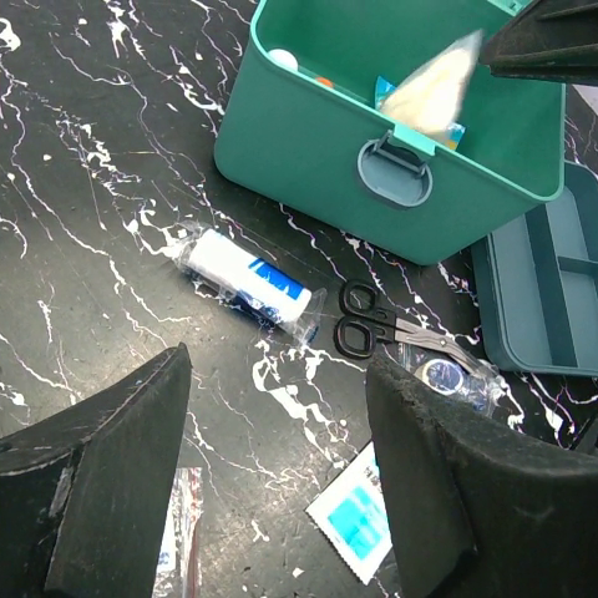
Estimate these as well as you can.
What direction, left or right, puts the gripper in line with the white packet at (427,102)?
right

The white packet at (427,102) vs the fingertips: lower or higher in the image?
higher

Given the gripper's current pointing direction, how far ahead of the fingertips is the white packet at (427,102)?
about 23 centimeters

